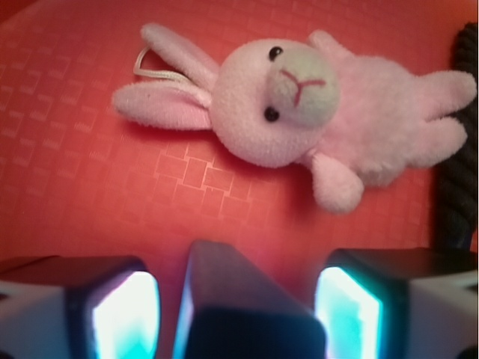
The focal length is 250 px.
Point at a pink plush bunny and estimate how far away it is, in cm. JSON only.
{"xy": [323, 108], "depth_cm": 5.6}
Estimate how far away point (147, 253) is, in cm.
8.0
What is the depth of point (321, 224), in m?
0.090
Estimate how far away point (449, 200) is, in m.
0.090
